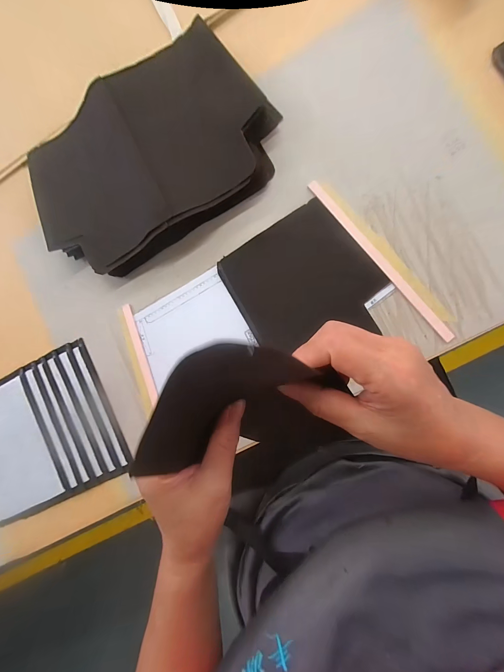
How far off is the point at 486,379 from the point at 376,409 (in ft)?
5.54

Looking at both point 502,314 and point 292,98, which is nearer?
point 502,314

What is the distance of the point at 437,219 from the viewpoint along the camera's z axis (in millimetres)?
294

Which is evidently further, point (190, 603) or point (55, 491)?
point (55, 491)

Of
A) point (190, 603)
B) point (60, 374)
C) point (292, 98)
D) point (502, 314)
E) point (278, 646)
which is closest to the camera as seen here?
point (278, 646)

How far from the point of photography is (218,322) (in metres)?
0.33

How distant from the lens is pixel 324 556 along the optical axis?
0.777 feet

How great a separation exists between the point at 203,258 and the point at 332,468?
29.6 cm

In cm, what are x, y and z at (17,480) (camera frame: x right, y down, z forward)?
(-29.5, 18.2, 35.8)

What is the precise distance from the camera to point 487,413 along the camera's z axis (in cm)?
21.2

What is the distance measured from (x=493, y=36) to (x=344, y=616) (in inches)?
20.92

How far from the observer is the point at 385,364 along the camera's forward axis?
166 millimetres

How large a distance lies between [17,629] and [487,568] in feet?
7.98

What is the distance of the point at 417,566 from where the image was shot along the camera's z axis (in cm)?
20.1

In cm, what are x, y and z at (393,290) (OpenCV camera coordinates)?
(14.8, -4.7, 29.7)

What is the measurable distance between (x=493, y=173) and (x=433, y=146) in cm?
6.3

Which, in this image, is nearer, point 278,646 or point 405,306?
point 278,646

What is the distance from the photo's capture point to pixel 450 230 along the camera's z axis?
0.29 metres

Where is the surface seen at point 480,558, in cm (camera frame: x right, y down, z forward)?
(15.1, 14.7, 18.8)

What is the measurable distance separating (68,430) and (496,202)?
535mm

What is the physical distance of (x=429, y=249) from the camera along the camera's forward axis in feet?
0.97

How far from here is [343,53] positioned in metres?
0.30

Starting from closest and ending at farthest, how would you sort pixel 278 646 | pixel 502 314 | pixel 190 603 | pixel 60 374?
pixel 278 646
pixel 190 603
pixel 502 314
pixel 60 374
